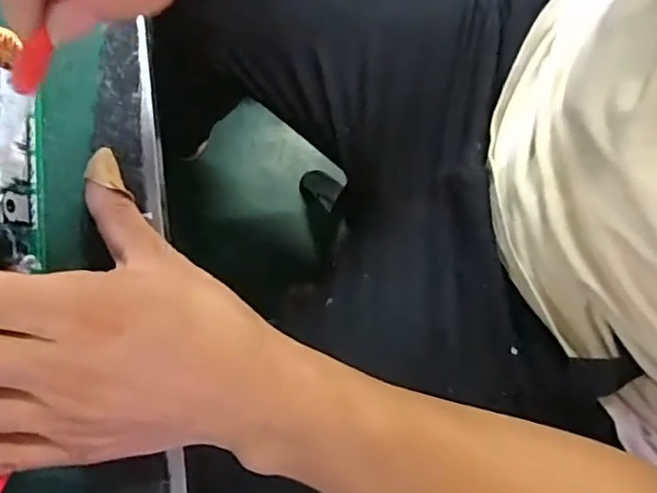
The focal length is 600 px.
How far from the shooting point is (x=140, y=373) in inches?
9.04

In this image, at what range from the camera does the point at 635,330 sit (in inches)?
13.60

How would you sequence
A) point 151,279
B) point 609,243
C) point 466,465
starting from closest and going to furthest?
point 151,279, point 466,465, point 609,243

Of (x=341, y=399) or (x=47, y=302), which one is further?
(x=341, y=399)

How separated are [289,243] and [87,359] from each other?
79.1 centimetres

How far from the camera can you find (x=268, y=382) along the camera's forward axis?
251mm

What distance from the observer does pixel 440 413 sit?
290 mm

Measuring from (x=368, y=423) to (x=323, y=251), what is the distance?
2.434ft

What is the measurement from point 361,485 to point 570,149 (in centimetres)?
21.0

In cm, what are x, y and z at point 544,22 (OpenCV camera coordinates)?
(15.5, -16.6, 45.0)

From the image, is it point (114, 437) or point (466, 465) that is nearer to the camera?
point (114, 437)

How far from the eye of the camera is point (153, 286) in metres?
0.241

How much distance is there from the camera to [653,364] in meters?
0.351

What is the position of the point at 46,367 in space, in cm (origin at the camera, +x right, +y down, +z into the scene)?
(-10.5, 4.4, 21.7)

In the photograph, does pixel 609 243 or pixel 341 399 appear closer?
pixel 341 399

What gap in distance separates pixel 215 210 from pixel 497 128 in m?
0.648

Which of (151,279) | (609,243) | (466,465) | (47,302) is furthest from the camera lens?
(609,243)

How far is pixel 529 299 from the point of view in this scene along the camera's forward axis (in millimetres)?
400

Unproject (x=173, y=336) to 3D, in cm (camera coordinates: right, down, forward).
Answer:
(-6.1, 3.4, 23.5)

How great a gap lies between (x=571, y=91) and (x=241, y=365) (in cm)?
24.3

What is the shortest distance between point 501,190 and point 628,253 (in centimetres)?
9.6

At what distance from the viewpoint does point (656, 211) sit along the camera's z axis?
311 millimetres

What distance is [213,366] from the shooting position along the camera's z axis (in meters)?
0.243
